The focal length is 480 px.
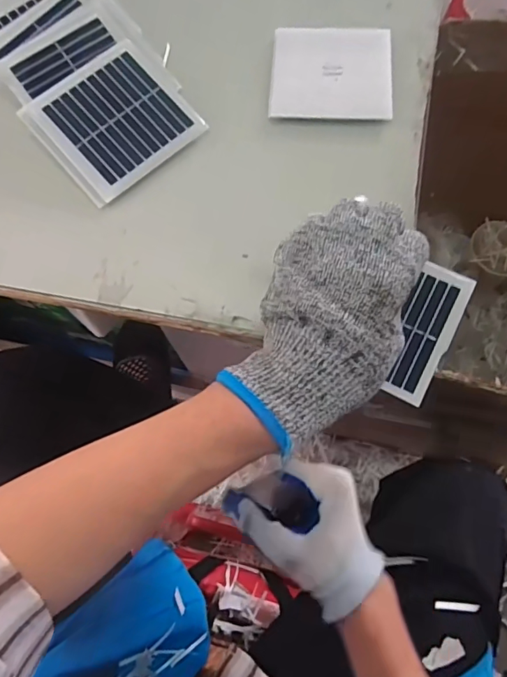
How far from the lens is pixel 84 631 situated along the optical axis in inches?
13.62

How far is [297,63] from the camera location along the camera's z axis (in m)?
0.37

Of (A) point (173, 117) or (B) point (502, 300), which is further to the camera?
(B) point (502, 300)

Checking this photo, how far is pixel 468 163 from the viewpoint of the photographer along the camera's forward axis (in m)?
1.06

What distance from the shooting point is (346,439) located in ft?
3.24

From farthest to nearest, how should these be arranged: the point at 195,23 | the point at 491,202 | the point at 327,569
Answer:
the point at 491,202, the point at 195,23, the point at 327,569

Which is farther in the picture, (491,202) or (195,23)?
(491,202)

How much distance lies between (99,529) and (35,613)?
4.6 centimetres

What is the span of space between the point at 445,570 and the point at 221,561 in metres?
0.25

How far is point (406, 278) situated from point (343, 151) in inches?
5.93

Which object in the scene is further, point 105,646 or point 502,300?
point 502,300

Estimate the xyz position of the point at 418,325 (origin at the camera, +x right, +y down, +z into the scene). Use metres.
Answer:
(0.104, -0.008, 0.304)

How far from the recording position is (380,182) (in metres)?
0.35

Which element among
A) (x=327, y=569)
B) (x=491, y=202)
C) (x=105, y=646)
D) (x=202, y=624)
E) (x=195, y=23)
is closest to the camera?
(x=327, y=569)

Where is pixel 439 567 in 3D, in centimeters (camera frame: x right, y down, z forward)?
(16.9, 20.7, 43.8)

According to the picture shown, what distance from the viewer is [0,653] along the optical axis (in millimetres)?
209

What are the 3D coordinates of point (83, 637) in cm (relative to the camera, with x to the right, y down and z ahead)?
(-12.1, 21.2, 34.3)

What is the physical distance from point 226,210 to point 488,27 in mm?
631

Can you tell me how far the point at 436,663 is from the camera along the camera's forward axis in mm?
391

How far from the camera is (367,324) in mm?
250

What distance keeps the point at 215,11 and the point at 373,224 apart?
0.84m

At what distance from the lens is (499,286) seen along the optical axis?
1077mm

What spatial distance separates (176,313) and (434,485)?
1.118 ft
